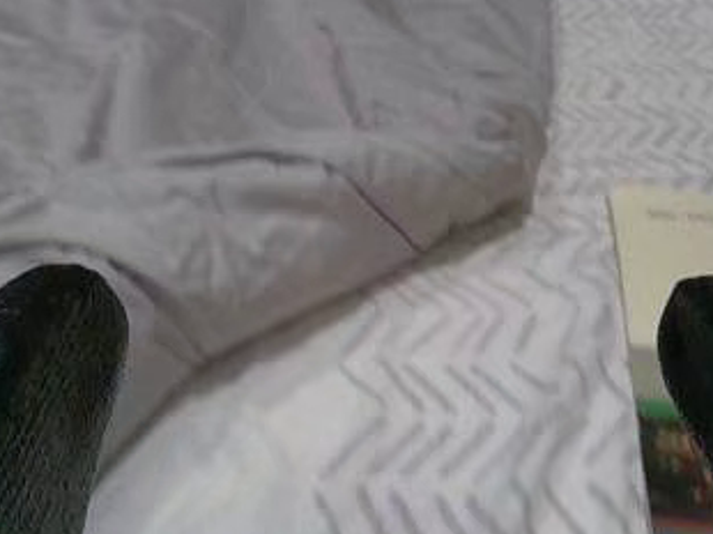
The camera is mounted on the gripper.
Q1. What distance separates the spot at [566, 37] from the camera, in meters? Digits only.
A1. 0.75

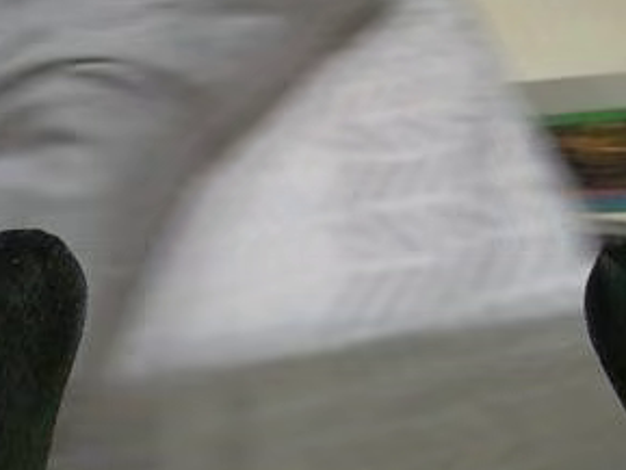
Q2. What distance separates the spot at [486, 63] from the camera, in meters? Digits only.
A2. 0.57

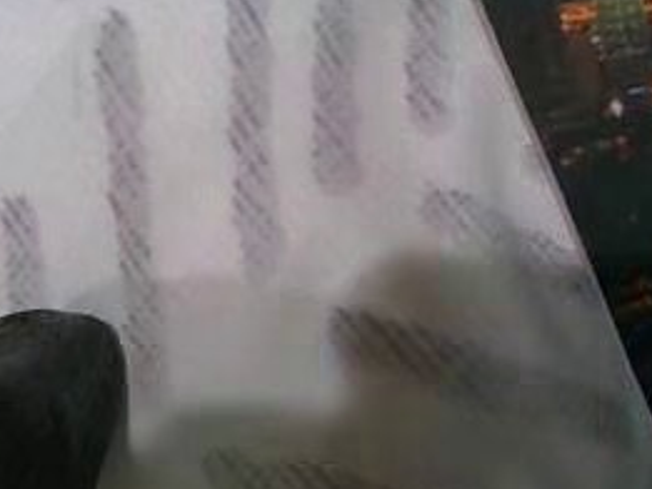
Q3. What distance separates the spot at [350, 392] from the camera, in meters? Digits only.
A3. 0.10

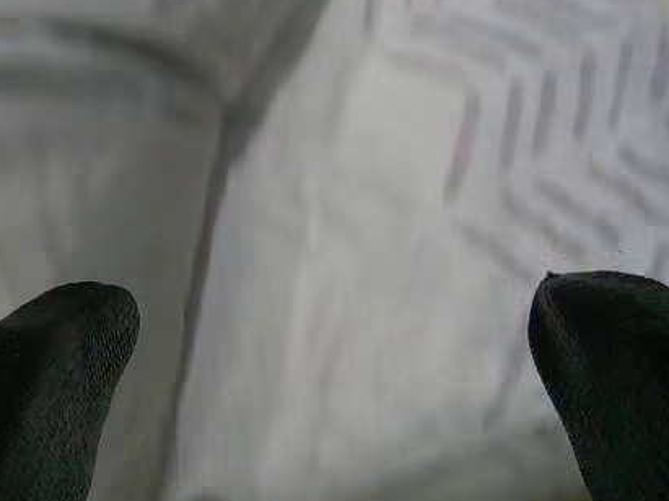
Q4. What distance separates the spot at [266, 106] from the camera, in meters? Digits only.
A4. 0.22

